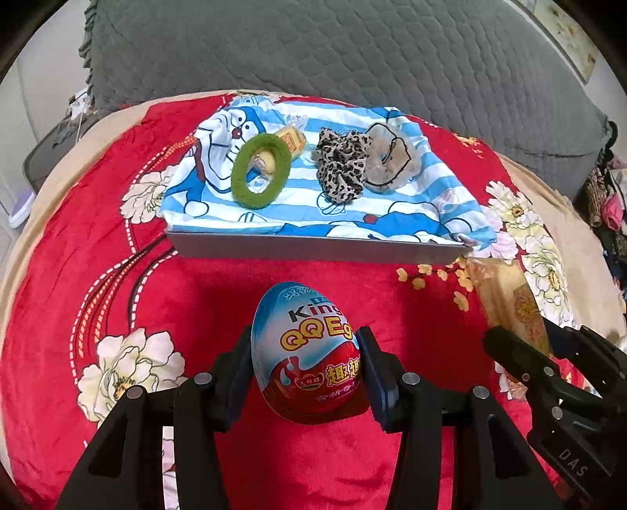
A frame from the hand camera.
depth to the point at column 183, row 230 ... 7.3 in
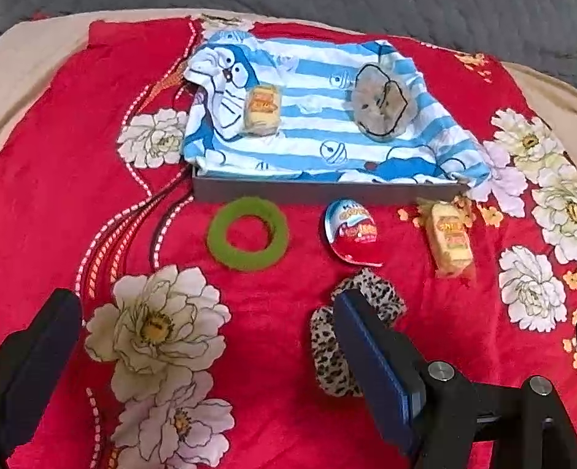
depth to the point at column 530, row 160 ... 19.2 in
